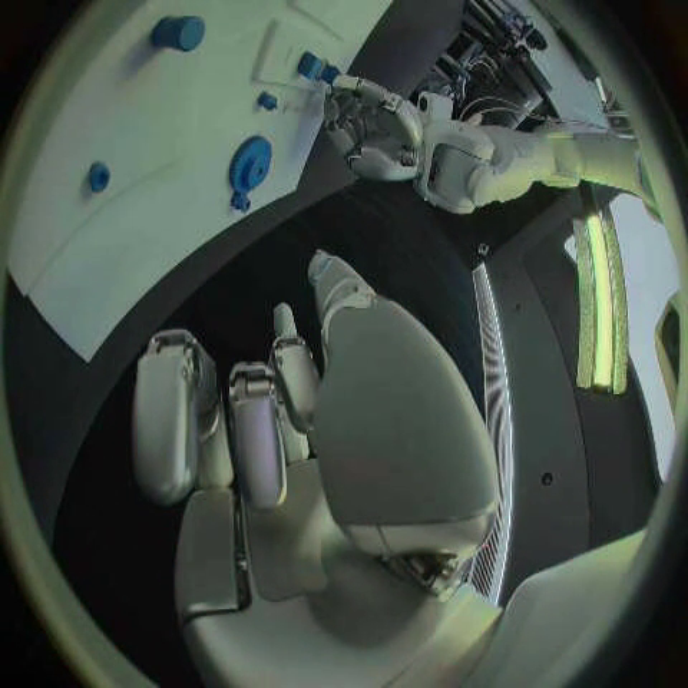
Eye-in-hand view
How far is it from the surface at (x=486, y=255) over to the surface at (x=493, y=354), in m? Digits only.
1.15
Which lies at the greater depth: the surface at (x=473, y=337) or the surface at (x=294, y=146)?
surface at (x=473, y=337)
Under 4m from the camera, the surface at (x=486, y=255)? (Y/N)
Y.
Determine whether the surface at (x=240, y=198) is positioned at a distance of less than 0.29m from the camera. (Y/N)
Y.
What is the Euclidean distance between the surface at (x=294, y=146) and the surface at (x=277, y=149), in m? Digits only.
0.04
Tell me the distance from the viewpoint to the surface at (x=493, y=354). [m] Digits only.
1.28
